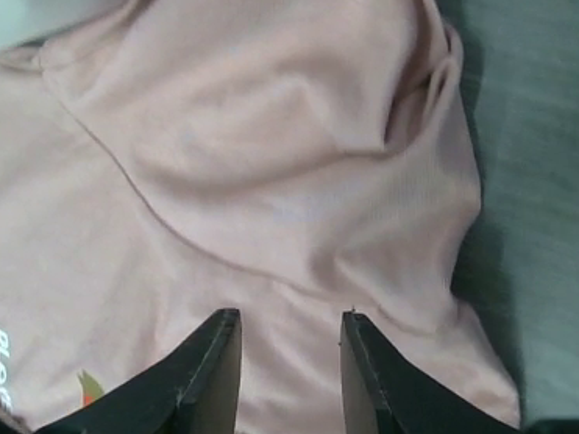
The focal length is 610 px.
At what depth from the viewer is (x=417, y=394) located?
0.292 ft

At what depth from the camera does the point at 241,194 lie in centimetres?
23.8

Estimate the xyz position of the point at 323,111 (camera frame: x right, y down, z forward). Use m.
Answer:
(0.011, -0.034, 0.199)

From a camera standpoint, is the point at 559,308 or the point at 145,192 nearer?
the point at 559,308

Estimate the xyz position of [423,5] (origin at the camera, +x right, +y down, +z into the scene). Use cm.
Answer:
(3.8, -6.0, 17.6)

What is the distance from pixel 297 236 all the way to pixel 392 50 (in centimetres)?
7.8

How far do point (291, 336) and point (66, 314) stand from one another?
0.478 feet

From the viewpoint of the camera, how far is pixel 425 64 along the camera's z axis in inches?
7.13

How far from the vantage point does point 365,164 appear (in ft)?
0.66

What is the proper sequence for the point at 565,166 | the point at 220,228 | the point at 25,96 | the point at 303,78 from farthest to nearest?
the point at 25,96
the point at 220,228
the point at 303,78
the point at 565,166

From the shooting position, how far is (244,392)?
26.1 cm

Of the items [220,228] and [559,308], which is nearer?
[559,308]

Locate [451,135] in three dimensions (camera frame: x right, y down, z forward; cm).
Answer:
(4.9, -2.5, 18.5)

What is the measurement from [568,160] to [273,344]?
133mm

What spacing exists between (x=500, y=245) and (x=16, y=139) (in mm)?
242

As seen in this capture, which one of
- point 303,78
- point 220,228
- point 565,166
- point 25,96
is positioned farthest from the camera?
point 25,96

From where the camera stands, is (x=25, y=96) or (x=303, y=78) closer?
(x=303, y=78)

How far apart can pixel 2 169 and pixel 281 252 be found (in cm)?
18.0

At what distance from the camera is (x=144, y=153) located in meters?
0.27

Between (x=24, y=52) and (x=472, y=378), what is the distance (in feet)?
0.80

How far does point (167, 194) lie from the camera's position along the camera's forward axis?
0.26m

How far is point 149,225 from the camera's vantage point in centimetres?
27.4

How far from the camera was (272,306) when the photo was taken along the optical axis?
0.25 metres
